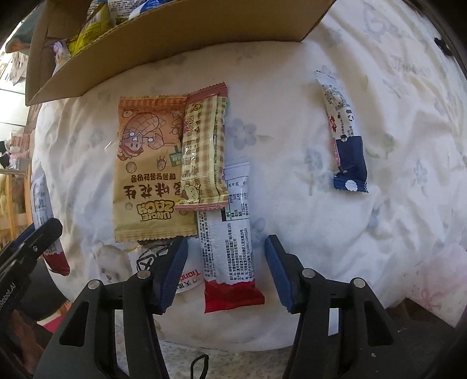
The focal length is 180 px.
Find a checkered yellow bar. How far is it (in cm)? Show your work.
Pixel: (204, 152)
Edge pixels: (181, 146), (224, 146)
Span in pixels = 224 - 181 = 43 px
Actual span ~ 2.9 cm
Distance = focal length * actual span / span in pixels = 180 * 2.9 / 43 = 12.1 cm
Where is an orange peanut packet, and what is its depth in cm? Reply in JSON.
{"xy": [145, 163], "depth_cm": 11.3}
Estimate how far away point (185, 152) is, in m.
0.116
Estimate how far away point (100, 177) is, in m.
0.146
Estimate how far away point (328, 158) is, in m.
0.109
